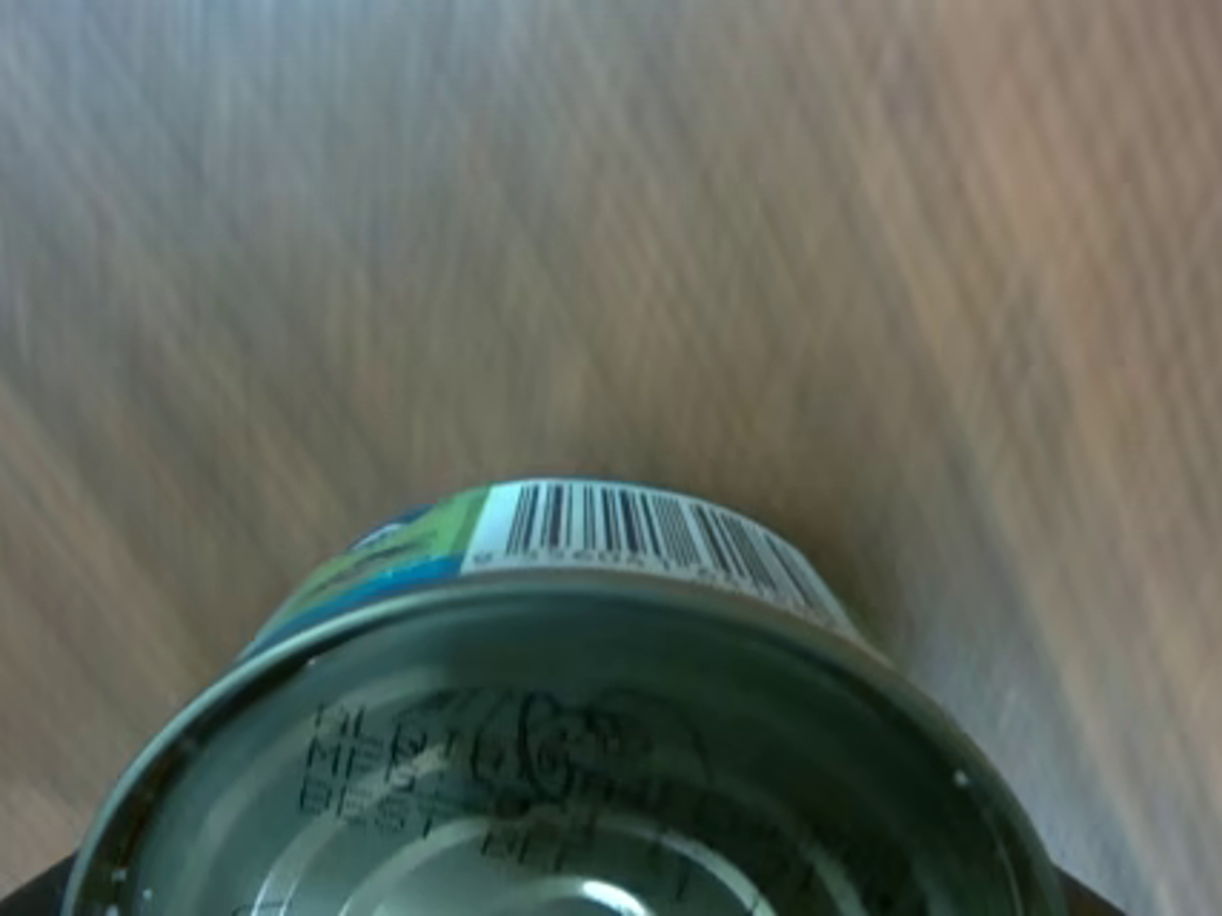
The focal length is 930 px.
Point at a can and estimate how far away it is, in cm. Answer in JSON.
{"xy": [559, 791], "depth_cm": 6.7}
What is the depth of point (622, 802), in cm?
6.7
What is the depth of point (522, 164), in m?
0.08
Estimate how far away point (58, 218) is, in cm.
8.4
